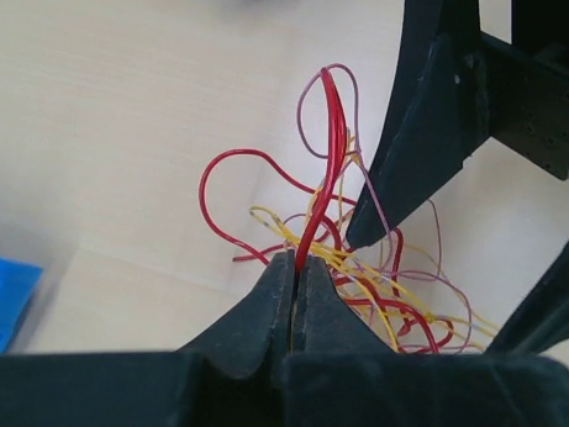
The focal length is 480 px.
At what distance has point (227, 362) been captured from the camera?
2.78 inches

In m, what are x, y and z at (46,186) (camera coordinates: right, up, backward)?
(-0.169, 0.019, -0.356)

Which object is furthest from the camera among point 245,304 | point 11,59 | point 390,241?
point 11,59

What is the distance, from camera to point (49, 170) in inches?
14.10

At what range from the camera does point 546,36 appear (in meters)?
0.155

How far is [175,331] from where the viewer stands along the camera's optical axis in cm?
32.0

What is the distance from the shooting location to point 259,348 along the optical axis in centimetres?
7.7

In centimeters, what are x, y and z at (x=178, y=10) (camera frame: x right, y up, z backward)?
(-8.2, 15.7, -37.8)

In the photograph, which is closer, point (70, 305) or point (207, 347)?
point (207, 347)

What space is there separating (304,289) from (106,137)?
0.291 metres

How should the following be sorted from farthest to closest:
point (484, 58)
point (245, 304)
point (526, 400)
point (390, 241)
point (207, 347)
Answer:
1. point (390, 241)
2. point (484, 58)
3. point (245, 304)
4. point (207, 347)
5. point (526, 400)

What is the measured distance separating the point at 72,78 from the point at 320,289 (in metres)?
0.336

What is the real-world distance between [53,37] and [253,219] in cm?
21.8

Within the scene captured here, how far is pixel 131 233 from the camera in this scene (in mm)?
340

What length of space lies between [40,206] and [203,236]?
121mm

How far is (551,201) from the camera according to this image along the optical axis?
31.0 centimetres

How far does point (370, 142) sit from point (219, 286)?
14.3cm

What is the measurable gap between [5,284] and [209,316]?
11.9cm

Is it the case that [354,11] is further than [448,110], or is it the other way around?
[354,11]

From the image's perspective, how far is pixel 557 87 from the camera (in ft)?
0.496

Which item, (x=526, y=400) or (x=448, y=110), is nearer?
(x=526, y=400)

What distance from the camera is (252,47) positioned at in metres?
0.363

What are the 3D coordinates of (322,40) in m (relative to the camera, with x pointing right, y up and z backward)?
(0.029, 0.129, -0.358)
